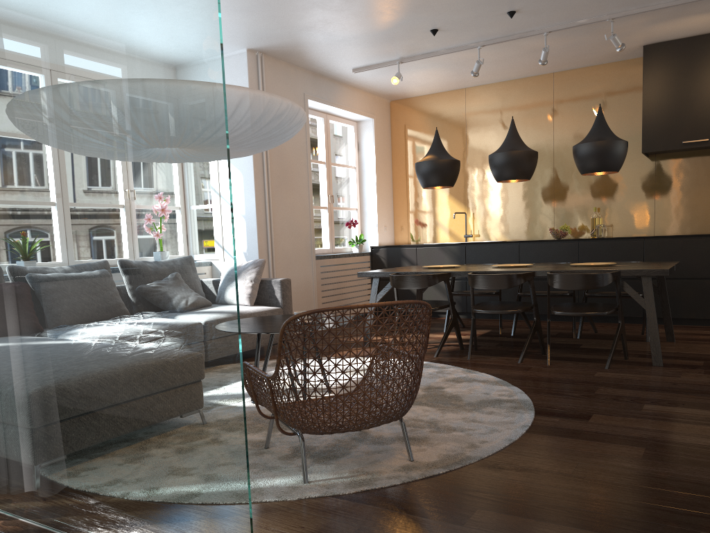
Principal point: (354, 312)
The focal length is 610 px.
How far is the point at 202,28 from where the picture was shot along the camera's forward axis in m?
1.51

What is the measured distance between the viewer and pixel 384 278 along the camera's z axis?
7721 mm

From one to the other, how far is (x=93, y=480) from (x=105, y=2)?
4.67 ft

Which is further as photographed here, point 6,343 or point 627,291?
point 627,291

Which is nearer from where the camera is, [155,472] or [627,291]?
[155,472]

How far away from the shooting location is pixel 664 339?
17.5ft

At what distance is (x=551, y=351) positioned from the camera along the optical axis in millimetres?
4994

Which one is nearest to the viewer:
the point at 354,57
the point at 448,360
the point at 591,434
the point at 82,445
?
the point at 82,445

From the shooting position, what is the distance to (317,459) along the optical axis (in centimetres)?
270

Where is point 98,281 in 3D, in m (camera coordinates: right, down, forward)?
(-0.77, -0.09, 1.83)

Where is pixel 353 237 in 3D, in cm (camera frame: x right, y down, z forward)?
(-5, -344, 2813)

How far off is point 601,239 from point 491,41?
2.27m

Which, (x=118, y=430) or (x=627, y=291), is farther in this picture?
(x=627, y=291)

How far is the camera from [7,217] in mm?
2042

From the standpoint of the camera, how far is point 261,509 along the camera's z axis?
223cm

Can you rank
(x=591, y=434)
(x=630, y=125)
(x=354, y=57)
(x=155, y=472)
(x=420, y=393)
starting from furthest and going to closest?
(x=630, y=125) → (x=354, y=57) → (x=420, y=393) → (x=591, y=434) → (x=155, y=472)

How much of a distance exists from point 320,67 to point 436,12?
5.82ft

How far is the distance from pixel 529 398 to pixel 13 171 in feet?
9.24

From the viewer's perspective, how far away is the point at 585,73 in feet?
22.6

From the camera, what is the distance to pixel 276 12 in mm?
4896

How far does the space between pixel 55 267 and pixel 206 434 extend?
767mm

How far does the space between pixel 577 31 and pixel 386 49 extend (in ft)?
5.82

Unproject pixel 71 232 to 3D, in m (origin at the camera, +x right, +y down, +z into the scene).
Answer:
(-0.86, -0.24, 1.87)
